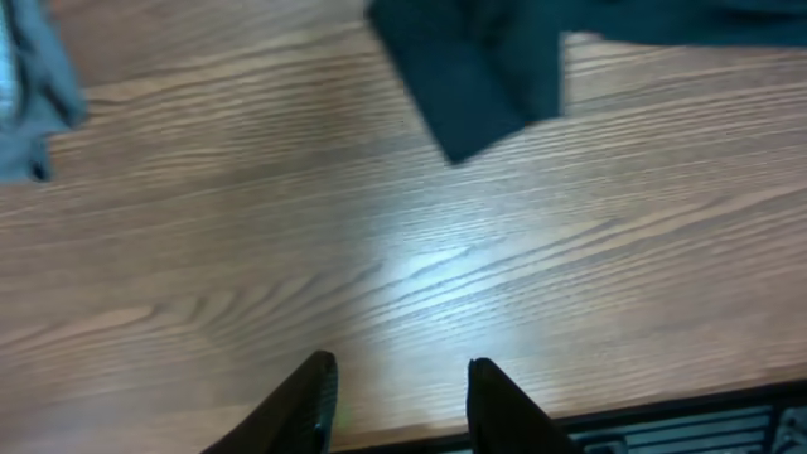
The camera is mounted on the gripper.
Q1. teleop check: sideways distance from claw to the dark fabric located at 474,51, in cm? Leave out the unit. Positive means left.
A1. -4.2

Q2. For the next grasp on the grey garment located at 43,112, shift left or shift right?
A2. left

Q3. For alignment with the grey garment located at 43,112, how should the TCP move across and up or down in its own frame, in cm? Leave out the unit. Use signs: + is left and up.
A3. (21.1, 2.8)

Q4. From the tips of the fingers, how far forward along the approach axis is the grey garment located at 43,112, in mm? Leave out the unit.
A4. 171

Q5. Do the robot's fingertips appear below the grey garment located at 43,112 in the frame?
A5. yes

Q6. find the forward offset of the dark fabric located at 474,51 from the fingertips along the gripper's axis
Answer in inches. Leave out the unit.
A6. 7.8

